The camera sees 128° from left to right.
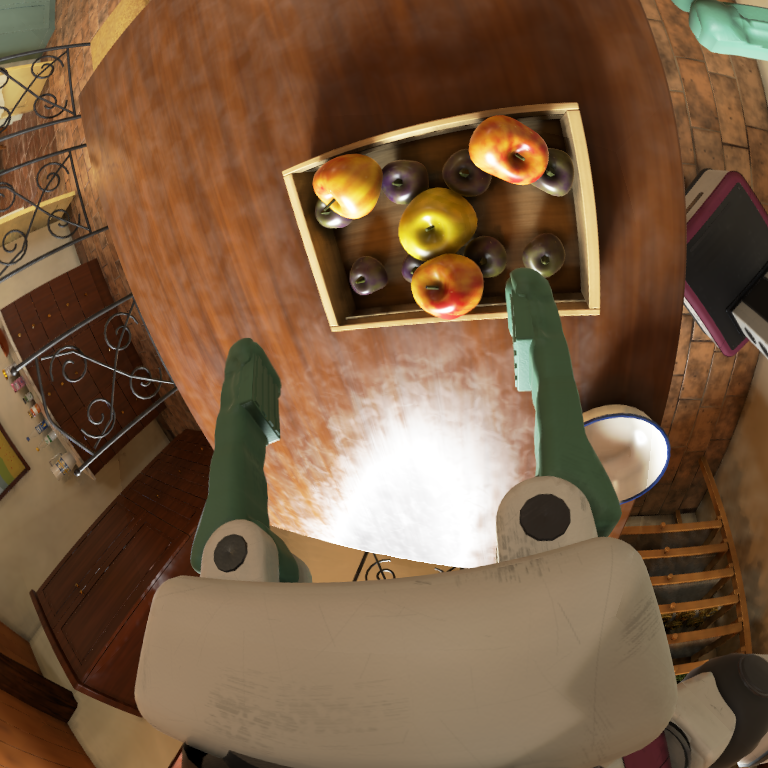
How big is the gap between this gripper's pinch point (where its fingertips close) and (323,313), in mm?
356

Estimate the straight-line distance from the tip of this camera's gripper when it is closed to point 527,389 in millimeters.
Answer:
60

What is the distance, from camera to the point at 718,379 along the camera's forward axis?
2.890ft

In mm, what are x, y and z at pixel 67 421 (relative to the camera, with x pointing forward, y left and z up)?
(1630, 2164, -256)

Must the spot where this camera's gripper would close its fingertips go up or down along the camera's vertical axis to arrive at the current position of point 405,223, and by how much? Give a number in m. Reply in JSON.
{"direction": "up", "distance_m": 0.126}

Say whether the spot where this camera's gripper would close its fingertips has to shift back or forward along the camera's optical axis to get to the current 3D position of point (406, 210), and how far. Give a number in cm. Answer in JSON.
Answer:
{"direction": "forward", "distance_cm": 15.7}

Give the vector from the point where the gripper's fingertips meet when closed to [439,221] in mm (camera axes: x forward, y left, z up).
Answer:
(143, -49, 122)

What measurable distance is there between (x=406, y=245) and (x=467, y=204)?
2.81 inches

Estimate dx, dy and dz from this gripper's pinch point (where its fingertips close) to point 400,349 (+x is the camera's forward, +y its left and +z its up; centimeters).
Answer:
(32.5, -2.3, 2.5)

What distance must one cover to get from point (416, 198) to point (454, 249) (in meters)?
0.061

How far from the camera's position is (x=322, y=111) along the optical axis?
308 mm

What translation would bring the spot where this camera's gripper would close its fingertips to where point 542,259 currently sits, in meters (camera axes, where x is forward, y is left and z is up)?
(0.148, -0.148, 0.095)

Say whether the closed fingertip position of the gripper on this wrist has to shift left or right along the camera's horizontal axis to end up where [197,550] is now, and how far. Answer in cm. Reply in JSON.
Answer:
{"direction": "left", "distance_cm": 4.5}

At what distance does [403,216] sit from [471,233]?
0.067 m

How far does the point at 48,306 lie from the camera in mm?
1472

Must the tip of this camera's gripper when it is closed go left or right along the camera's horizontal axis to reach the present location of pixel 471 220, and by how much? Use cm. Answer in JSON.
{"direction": "right", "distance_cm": 8.2}

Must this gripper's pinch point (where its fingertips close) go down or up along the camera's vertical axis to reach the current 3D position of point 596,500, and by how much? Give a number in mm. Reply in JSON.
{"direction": "down", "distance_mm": 43}

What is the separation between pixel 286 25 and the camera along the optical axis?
0.242 meters

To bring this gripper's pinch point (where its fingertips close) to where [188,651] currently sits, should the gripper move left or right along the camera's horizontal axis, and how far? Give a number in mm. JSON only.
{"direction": "left", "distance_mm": 31}

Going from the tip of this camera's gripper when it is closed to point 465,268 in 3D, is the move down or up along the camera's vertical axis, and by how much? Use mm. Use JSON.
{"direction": "up", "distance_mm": 81}
